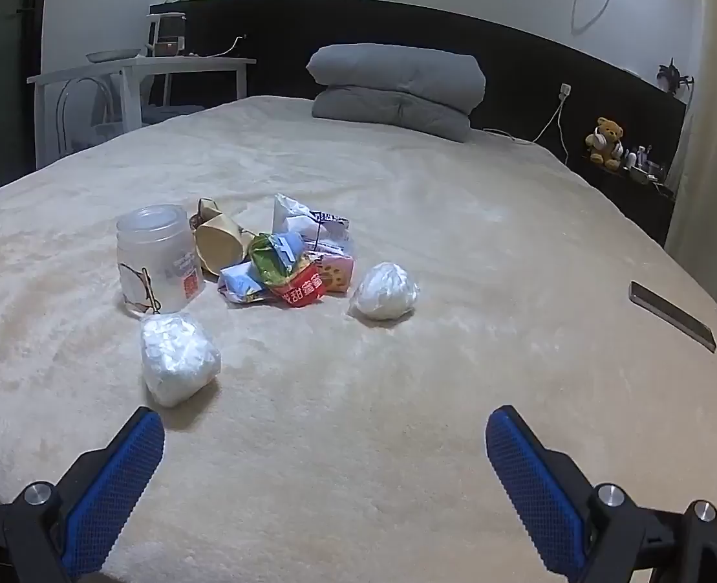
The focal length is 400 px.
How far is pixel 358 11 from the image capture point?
62.43 inches

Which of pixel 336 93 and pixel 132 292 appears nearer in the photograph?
pixel 132 292

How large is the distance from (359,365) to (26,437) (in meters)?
0.245

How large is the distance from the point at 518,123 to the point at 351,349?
1.876 m

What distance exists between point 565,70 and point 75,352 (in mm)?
2149

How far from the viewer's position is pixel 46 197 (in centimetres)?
47.2

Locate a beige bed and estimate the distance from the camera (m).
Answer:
[456,391], 0.258 m

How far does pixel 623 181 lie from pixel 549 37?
2.611 feet

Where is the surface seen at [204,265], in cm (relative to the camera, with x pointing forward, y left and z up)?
(33.2, 13.5, 2.4)

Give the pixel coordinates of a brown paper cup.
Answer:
(220, 242)

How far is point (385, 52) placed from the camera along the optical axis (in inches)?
52.24

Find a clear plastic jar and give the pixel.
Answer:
(158, 268)

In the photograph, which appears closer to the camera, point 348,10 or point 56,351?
point 56,351

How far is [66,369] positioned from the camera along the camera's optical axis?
0.758 feet

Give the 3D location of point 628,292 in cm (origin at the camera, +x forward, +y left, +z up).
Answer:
(42.5, -34.8, 0.2)

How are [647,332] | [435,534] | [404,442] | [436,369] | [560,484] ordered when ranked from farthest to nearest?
[647,332], [436,369], [404,442], [435,534], [560,484]

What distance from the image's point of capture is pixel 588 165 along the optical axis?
1709mm

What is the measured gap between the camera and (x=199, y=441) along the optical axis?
0.692 feet

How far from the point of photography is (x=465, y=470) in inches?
8.41

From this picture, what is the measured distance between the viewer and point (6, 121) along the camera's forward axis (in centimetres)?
99.3
